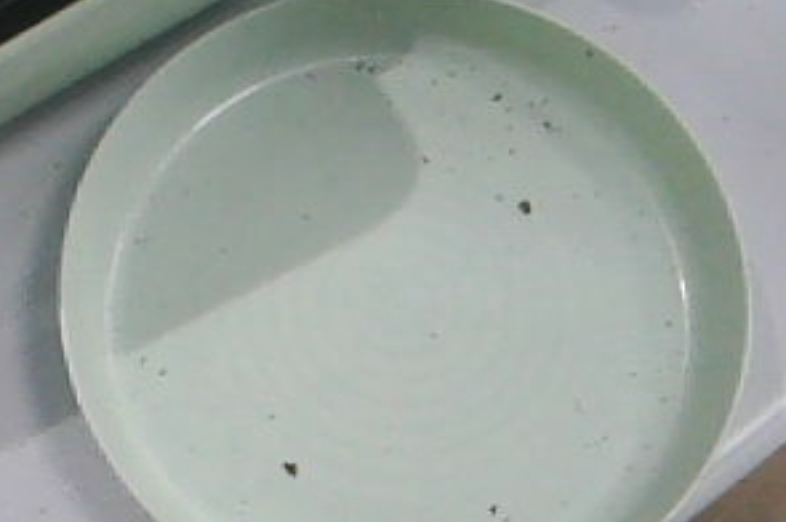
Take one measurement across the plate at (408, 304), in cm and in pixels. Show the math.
Actual size: about 18.3 cm
Edges: (65, 333), (742, 268)
Size in pixels = sqrt((742 - 65)^2 + (333 - 268)^2) = 680 px
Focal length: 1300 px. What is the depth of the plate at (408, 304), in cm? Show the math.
Distance = focal length * actual size / size in pixels = 1300 * 18.3 / 680 = 35.0 cm
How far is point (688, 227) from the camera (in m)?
0.370
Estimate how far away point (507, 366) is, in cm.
35.8
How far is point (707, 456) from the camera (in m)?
0.337
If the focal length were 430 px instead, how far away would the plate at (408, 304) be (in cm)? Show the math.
Distance = focal length * actual size / size in pixels = 430 * 18.3 / 680 = 11.6 cm
